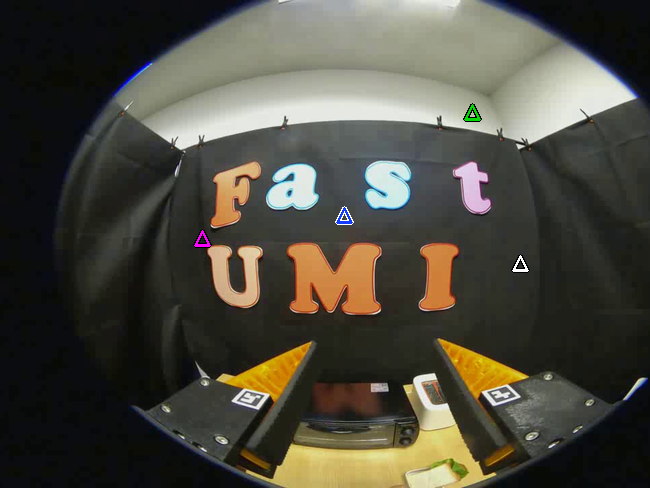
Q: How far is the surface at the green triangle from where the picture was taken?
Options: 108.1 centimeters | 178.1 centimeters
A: 108.1 centimeters
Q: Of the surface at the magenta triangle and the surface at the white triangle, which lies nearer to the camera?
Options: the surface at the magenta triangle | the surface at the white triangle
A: the surface at the white triangle
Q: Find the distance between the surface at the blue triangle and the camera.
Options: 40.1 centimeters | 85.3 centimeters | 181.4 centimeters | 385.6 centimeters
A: 85.3 centimeters
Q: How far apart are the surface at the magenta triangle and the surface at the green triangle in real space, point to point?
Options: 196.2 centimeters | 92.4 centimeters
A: 196.2 centimeters
